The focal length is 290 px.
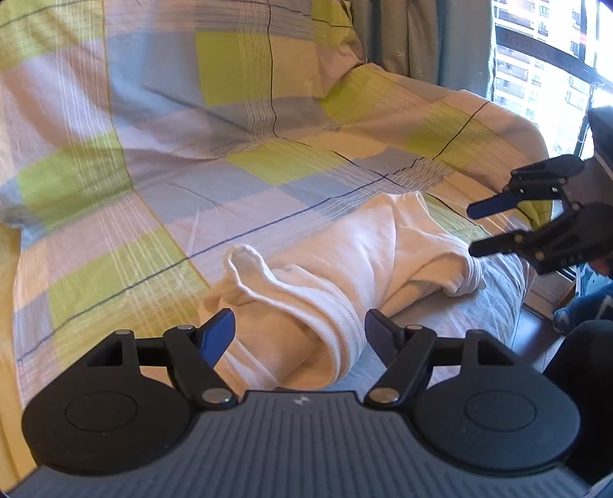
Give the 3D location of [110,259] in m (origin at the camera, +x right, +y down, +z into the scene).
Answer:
(-0.214, 0.016, 0.271)

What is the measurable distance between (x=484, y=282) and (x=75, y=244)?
503 mm

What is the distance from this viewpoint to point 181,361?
0.242 feet

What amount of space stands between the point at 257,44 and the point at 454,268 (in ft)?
1.696

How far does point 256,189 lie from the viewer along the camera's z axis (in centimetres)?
40.4

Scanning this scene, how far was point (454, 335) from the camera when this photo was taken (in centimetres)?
23.1

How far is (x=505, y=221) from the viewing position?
38.1cm

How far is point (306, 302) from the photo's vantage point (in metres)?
0.171

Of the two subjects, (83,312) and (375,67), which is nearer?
(83,312)

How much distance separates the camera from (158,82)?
34.2 cm

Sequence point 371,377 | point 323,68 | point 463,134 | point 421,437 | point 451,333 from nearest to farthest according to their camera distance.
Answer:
point 421,437, point 371,377, point 451,333, point 463,134, point 323,68

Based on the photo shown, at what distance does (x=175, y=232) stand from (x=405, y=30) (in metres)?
0.699

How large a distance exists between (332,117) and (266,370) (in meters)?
0.645

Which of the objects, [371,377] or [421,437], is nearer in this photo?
[421,437]

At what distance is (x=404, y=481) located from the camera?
1.36 inches

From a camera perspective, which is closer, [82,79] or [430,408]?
[430,408]

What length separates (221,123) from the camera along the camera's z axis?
0.473m

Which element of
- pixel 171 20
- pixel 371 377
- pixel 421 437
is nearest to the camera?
pixel 421 437

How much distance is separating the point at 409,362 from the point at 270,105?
1.921ft

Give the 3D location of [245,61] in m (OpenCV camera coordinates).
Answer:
(-0.104, -0.348, 0.454)

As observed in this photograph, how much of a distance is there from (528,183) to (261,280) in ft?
0.892

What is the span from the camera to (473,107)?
0.466m

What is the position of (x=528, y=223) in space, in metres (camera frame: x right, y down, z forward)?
(0.438, -0.042, 0.423)
